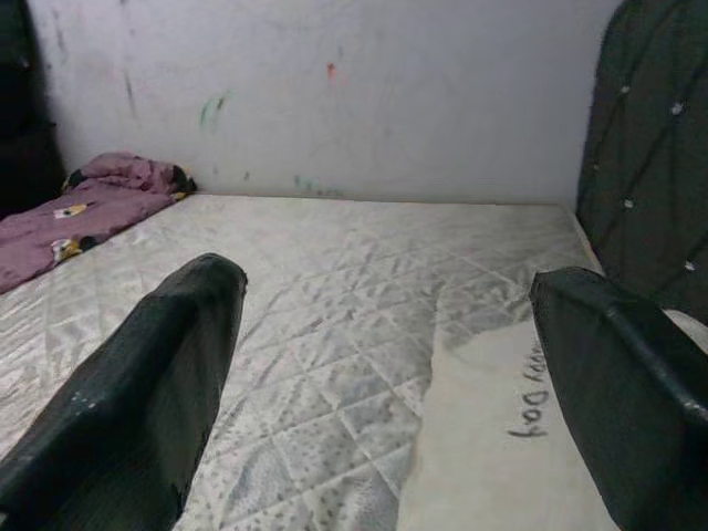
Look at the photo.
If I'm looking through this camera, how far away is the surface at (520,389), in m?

Around 0.441 metres.

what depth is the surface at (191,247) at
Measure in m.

1.191 metres.

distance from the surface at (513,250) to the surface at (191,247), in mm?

That's roughly 817 millimetres.

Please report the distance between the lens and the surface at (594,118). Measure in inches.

About 42.7 inches.

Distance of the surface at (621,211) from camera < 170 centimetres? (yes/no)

Yes.

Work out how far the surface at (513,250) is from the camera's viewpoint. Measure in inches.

About 41.1 inches.

